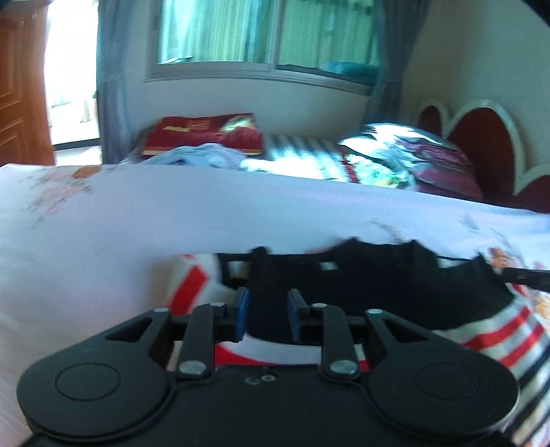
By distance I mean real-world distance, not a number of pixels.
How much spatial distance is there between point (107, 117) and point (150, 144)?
0.569 m

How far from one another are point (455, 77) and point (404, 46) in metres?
0.415

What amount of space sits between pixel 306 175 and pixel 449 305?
97.7 cm

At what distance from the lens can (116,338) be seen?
7.1cm

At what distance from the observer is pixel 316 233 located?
1.012 ft

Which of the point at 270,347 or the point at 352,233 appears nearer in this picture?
the point at 270,347

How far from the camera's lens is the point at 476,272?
0.262m

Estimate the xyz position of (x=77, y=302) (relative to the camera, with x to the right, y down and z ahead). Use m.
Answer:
(-0.180, 0.066, 0.185)

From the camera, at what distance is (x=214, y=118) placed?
1.441 metres

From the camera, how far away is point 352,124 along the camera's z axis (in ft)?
5.432

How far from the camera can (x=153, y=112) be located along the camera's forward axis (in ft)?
4.723

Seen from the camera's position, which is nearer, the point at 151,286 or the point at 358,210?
the point at 151,286

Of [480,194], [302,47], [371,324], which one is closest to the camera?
[371,324]

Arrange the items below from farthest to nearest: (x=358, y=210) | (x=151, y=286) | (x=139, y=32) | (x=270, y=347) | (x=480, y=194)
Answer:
(x=139, y=32), (x=480, y=194), (x=358, y=210), (x=151, y=286), (x=270, y=347)

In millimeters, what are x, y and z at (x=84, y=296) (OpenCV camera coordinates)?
(-176, 60, 193)

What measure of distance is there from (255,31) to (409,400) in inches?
77.40

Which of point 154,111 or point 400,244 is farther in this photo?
point 154,111

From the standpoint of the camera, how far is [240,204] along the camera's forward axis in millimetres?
341

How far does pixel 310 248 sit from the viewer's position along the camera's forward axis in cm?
28.5

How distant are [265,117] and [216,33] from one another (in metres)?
0.762

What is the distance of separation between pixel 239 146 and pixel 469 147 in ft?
4.418

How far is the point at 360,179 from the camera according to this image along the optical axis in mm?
1166

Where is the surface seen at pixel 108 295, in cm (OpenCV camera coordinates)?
(-14.9, 5.9, 20.1)
